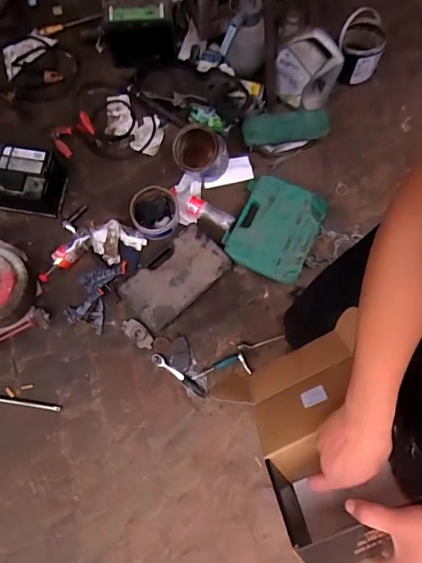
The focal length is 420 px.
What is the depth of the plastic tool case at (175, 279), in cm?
131.4
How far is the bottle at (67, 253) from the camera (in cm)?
129.4
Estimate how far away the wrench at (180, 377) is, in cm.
127.3
